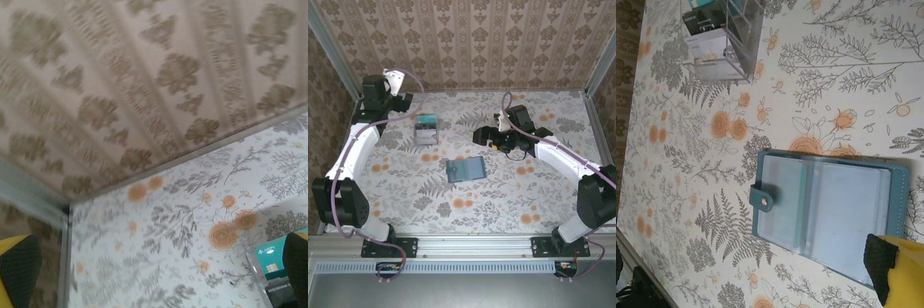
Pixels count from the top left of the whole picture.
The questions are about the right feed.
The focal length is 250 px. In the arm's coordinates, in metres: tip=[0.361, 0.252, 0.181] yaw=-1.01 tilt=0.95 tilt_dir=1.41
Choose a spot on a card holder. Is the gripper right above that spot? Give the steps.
Card holder: at (824, 212)
Spot straight below the gripper: (881, 212)
Error right in the picture ≈ -0.049 m
Error up in the picture ≈ -0.003 m
Picture right, in the arm's axes = (cos(yaw), sin(yaw)) = (cos(-1.01), sin(-1.01)) = (0.532, -0.847)
Picture up, in the arm's axes = (-sin(yaw), cos(yaw)) = (0.847, 0.532)
Move = error right × picture right + error up × picture up = -0.049 × (0.532, -0.847) + (-0.003) × (0.847, 0.532) = (-0.029, 0.040) m
Goal = tip + move = (0.361, 0.252) + (-0.029, 0.040) = (0.332, 0.292) m
Distance to move = √((-0.029)² + 0.040²) = 0.049 m
Lined up (within 0.02 m)? 0.049 ≥ 0.02, so no
